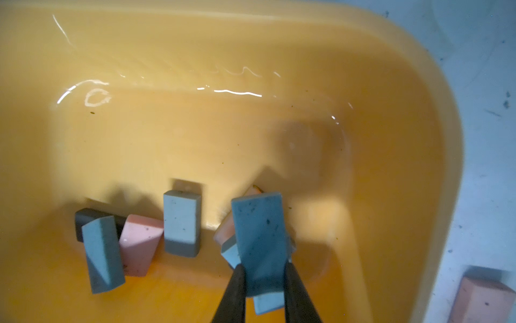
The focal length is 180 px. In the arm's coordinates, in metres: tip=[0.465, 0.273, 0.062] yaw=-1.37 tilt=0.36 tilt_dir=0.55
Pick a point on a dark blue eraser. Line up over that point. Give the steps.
Dark blue eraser: at (258, 232)
Going straight down, the gripper lands at: (260, 270)
Error right in the picture ≈ 0.000 m
Error up in the picture ≈ 0.024 m
Picture right, in the arm's axes = (cos(yaw), sin(yaw)) = (cos(-1.37), sin(-1.37)) = (0.199, -0.980)
Picture up, in the arm's axes = (-sin(yaw), cos(yaw)) = (0.980, 0.199)
Move = error right × picture right + error up × picture up = 0.000 × (0.199, -0.980) + 0.024 × (0.980, 0.199) = (0.024, 0.005) m
Goal = tip + move = (0.465, 0.273) + (0.024, 0.005) = (0.489, 0.278) m
Distance to move = √(0.024² + 0.005²) = 0.025 m
Already lined up (within 0.02 m)? 0.025 ≥ 0.02, so no
